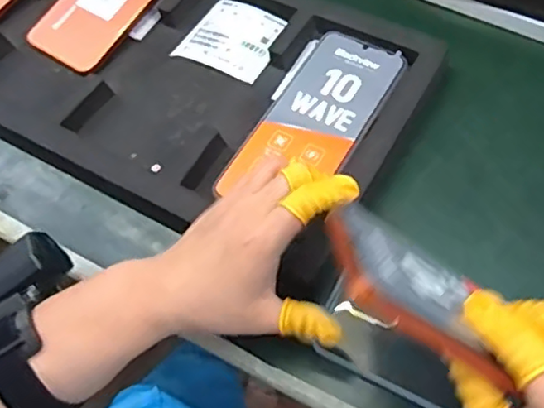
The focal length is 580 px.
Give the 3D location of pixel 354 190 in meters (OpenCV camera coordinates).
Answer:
(0.052, -0.009, 0.351)

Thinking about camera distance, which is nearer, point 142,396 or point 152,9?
point 152,9

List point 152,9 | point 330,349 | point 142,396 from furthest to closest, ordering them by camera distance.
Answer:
point 142,396
point 152,9
point 330,349

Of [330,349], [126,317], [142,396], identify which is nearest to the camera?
[126,317]

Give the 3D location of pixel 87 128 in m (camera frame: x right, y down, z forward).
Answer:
(-0.142, -0.063, 0.498)

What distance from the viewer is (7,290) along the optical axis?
0.392m

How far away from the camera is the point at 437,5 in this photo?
0.492 m

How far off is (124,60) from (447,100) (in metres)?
0.283

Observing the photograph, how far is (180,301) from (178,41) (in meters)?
0.268

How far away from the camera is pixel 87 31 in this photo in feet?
1.738

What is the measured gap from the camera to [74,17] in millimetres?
541

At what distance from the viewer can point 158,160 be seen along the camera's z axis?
46.9cm

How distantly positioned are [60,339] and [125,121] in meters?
0.200

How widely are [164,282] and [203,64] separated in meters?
0.224

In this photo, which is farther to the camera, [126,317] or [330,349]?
[330,349]

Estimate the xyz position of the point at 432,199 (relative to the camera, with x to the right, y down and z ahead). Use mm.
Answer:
(122, -3, 424)

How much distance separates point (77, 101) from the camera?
0.486 metres

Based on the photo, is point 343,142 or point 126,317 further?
point 343,142

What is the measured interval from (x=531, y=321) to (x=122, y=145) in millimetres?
346

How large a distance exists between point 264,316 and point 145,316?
64mm

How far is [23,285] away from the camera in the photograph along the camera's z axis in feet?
1.286

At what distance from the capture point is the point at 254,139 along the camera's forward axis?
1.462 feet

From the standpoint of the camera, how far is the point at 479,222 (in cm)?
40.9
